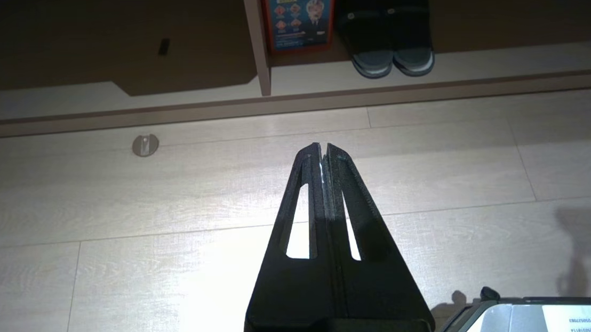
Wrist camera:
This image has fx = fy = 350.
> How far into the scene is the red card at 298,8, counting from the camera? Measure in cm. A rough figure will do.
about 66 centimetres
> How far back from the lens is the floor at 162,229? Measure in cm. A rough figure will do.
about 69 centimetres
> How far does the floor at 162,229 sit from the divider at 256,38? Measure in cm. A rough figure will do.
about 41 centimetres
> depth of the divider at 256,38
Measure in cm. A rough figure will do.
about 57 centimetres
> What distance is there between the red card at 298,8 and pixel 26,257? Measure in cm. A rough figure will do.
about 73 centimetres
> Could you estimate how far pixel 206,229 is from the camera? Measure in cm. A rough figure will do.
about 69 centimetres
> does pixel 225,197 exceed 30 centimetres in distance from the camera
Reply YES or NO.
YES
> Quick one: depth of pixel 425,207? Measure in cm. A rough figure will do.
about 70 centimetres
